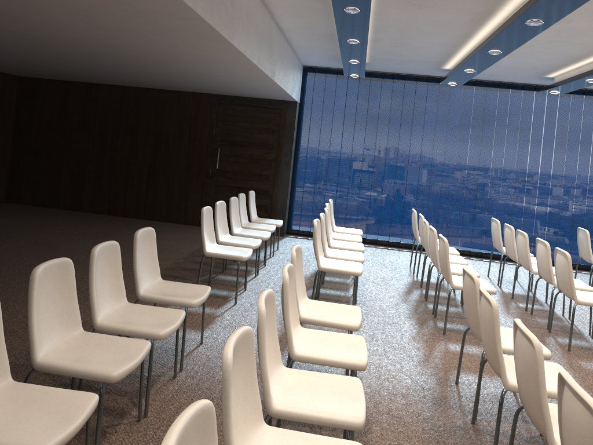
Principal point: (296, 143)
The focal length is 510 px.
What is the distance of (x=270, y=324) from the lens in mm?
2572

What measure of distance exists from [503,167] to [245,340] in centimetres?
795

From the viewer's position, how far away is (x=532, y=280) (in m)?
6.91

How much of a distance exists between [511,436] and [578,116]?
7.57 metres

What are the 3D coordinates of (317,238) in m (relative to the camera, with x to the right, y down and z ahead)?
(0.22, 1.00, 5.38)

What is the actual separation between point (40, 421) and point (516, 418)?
223 cm

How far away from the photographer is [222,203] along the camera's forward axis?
6.11 metres

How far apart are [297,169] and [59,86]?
4.84 metres

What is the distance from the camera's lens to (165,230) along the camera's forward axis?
860 cm

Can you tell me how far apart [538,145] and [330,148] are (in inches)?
144

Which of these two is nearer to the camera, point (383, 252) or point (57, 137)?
point (383, 252)

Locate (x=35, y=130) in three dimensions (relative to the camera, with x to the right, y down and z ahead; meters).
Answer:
(-5.04, -0.27, 9.78)

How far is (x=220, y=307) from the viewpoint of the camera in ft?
16.2

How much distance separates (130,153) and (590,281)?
306 inches

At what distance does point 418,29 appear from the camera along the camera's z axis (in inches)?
236

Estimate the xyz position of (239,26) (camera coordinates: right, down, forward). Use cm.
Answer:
(-52, -106, 459)

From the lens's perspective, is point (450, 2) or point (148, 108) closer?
point (450, 2)

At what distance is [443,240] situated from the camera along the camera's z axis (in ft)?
16.4

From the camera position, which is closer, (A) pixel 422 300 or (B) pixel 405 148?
(A) pixel 422 300

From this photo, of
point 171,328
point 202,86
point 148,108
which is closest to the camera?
point 171,328

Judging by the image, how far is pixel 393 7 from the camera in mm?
5224

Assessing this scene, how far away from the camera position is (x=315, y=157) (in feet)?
30.8

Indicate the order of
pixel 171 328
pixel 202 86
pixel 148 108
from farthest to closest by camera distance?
pixel 148 108, pixel 202 86, pixel 171 328
